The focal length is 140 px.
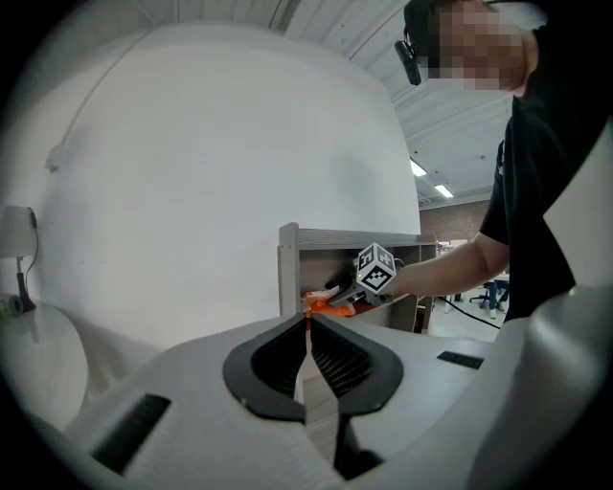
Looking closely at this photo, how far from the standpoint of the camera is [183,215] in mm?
319

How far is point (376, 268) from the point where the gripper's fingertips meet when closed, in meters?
0.22

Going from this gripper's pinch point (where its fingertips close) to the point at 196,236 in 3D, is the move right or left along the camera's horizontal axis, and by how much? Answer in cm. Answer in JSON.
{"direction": "left", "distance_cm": 30.3}

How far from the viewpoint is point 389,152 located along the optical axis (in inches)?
28.70

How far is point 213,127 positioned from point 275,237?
420 millimetres

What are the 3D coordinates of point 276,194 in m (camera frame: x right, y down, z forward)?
(-0.094, -0.150, 0.433)

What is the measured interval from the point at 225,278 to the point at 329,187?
46.6cm

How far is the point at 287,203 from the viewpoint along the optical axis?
44.8cm

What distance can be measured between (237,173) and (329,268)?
44.1 centimetres

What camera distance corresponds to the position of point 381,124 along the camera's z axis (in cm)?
73.0

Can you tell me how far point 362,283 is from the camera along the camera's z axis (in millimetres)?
299

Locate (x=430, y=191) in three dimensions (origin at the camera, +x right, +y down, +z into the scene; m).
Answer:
(3.807, -1.566, 3.500)

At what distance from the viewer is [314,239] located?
0.47 meters

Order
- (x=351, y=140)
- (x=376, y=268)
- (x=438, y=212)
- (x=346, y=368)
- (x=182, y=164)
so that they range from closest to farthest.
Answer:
(x=346, y=368) → (x=376, y=268) → (x=182, y=164) → (x=351, y=140) → (x=438, y=212)

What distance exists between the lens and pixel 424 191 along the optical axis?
359.1 centimetres

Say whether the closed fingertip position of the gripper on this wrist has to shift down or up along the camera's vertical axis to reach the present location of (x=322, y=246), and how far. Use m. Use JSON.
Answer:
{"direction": "up", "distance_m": 0.044}

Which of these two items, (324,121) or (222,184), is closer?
(222,184)

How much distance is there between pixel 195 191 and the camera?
0.33 m

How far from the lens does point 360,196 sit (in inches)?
23.16

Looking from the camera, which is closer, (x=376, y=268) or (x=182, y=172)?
(x=376, y=268)

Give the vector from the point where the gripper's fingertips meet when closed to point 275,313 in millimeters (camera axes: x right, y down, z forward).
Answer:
(-104, 167, 308)

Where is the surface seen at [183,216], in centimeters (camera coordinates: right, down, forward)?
(-33.3, -7.1, 31.9)

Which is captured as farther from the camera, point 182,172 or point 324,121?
point 324,121

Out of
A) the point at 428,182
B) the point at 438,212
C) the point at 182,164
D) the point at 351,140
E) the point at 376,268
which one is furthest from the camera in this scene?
the point at 438,212

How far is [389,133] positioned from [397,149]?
12.7cm

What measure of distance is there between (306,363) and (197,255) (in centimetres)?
54.6

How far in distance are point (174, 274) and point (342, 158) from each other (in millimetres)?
718
